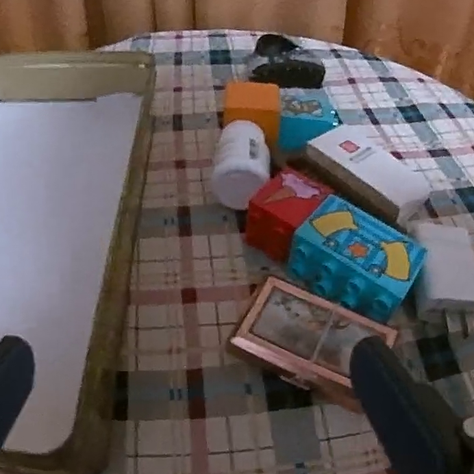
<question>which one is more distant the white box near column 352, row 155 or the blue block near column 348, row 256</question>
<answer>The white box.</answer>
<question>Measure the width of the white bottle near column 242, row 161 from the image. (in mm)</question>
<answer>Approx. 32 mm.</answer>
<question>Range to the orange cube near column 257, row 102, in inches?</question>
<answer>Approx. 10.6 in.</answer>
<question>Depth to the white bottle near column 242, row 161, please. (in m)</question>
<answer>Approx. 0.232 m.</answer>
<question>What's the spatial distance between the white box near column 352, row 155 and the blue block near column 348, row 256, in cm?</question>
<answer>Approx. 9.0 cm.</answer>
